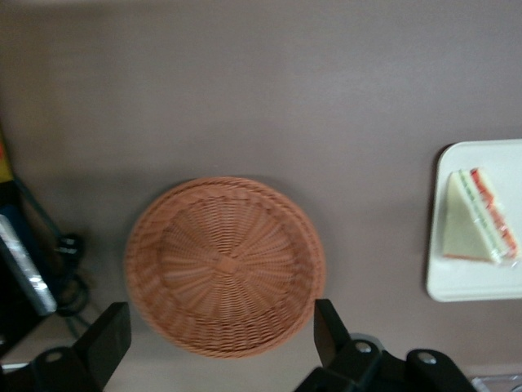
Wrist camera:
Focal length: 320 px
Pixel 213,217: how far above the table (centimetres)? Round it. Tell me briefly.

Its height is 2cm.

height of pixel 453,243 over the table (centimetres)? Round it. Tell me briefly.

It's 3cm up.

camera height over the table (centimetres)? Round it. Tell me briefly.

It's 48cm up.

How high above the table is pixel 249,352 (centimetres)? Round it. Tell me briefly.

Its height is 6cm.

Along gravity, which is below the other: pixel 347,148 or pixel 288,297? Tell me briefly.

It's pixel 347,148.

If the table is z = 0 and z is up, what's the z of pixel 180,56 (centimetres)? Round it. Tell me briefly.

Its height is 0cm.

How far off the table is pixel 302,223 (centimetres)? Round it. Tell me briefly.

Its height is 6cm.

